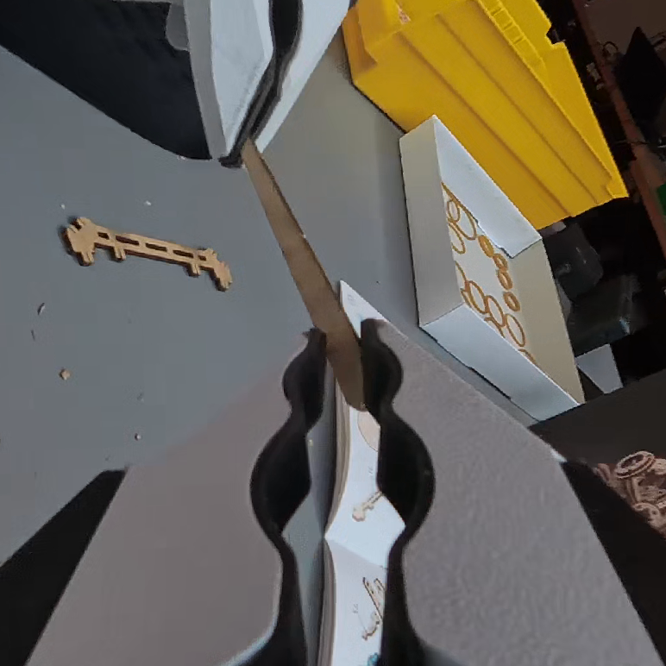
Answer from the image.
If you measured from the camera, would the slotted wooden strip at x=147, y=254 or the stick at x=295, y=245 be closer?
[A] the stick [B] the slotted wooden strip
[A]
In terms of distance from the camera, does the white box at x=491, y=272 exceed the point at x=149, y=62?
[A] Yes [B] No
[A]
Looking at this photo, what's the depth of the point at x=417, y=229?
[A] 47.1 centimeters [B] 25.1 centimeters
[A]
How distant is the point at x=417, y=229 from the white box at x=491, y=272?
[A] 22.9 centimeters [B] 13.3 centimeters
[B]
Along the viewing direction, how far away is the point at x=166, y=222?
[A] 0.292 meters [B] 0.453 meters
[A]
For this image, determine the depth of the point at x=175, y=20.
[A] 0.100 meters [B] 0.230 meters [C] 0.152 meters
[B]
